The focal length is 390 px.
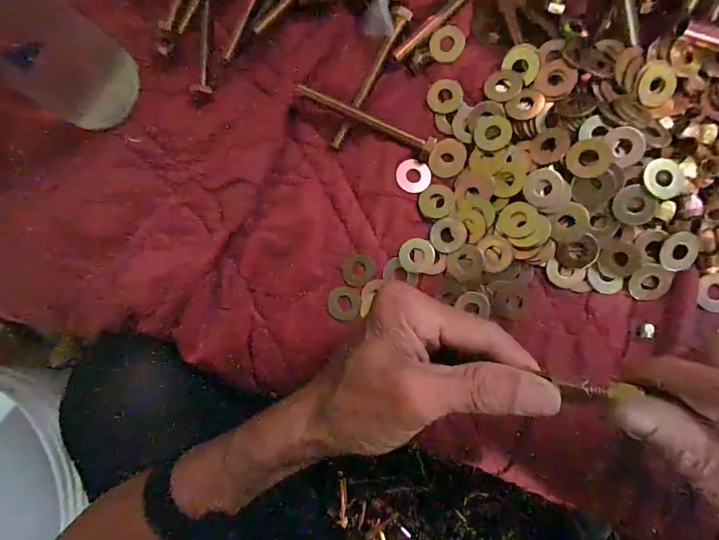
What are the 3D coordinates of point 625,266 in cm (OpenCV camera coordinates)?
(17.3, -0.2, 25.6)

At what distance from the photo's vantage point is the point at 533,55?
267mm

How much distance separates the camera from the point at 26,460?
67.0cm

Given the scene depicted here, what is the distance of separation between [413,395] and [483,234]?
136 mm

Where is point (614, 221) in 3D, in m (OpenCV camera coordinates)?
(0.162, -0.031, 0.249)

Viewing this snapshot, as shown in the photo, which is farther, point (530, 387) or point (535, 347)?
point (535, 347)

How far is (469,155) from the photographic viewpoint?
0.902ft

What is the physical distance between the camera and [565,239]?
0.258 meters

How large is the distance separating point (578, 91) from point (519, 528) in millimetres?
368

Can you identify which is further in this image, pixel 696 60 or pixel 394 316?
pixel 696 60

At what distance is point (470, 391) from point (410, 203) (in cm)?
14.5

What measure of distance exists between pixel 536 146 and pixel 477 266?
0.289 feet

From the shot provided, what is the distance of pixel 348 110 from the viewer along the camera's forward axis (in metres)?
0.277

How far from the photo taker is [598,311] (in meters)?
0.263

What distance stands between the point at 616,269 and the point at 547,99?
121 mm

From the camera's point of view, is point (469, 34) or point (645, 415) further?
point (469, 34)

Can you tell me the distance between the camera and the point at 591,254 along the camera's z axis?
0.257 metres

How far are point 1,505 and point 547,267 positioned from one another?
91.6 cm

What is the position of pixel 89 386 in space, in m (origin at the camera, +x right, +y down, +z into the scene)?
(-0.196, 0.084, 0.286)

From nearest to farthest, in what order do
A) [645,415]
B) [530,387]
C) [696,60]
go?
[645,415] < [530,387] < [696,60]

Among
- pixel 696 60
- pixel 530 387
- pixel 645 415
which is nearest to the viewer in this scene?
pixel 645 415

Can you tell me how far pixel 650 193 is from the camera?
0.240 meters

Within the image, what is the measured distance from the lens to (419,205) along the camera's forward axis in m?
0.279
